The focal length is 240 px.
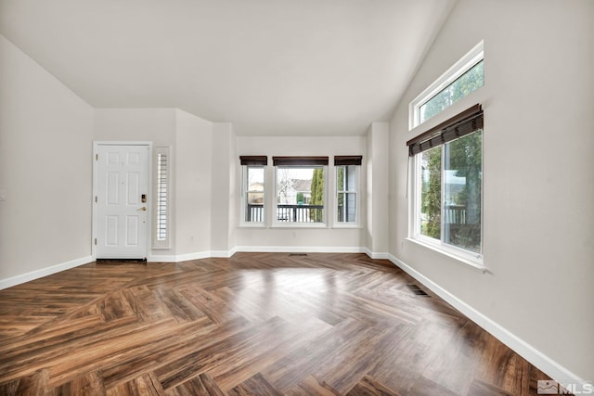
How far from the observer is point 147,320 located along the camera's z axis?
218 centimetres

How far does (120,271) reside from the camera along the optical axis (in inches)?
144

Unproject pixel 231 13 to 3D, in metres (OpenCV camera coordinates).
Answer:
(-0.72, -2.02, 2.64)

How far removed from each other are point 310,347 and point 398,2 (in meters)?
3.38

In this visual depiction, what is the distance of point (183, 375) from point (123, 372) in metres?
0.38

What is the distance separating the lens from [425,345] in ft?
5.98

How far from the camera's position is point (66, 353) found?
5.60 feet

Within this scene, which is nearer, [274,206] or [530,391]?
[530,391]

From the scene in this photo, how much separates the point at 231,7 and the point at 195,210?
312 centimetres

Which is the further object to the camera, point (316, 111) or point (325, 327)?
point (316, 111)

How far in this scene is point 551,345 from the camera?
1.53 m

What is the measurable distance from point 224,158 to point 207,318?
9.97 feet

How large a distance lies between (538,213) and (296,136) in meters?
4.00

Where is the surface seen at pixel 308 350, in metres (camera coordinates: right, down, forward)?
(0.08, 1.11, 1.75)

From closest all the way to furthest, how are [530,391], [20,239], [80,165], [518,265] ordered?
[530,391], [518,265], [20,239], [80,165]

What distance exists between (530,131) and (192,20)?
11.1 ft

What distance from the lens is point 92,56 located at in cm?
320

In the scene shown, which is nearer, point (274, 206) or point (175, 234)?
point (175, 234)

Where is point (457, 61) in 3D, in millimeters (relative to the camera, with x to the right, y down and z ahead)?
(1700, -1449, 2561)

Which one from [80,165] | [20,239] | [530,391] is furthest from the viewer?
[80,165]

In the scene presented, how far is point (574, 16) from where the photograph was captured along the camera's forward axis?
4.76ft

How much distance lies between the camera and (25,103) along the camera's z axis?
3.14 metres

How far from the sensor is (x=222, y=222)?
4.55m
